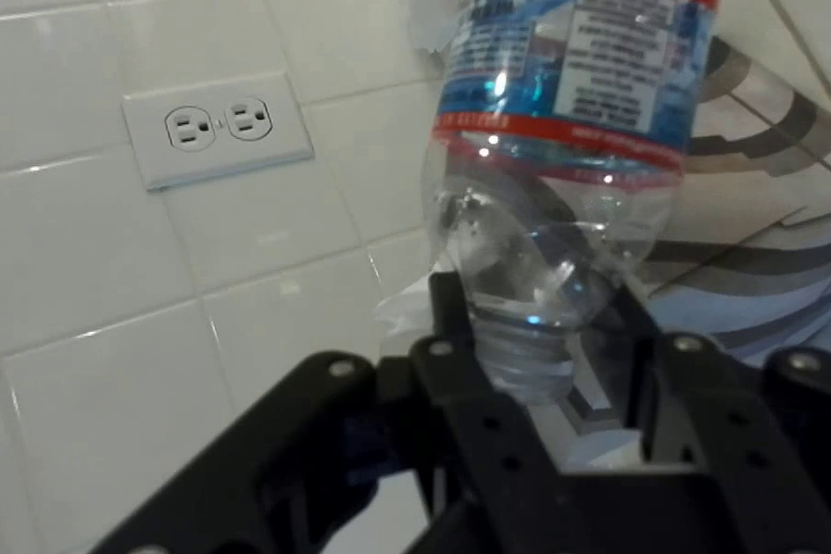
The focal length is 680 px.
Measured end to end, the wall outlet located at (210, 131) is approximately 11 centimetres.
